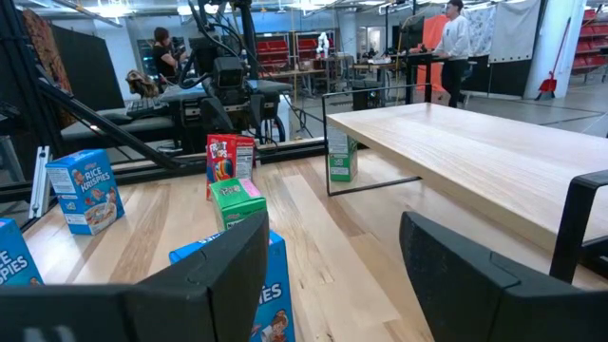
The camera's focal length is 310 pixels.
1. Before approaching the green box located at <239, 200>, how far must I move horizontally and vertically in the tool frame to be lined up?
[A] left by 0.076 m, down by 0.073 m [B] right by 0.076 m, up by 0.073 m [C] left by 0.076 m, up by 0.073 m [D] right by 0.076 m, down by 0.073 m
A
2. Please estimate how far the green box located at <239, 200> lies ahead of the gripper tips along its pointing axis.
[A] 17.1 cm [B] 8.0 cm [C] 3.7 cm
A
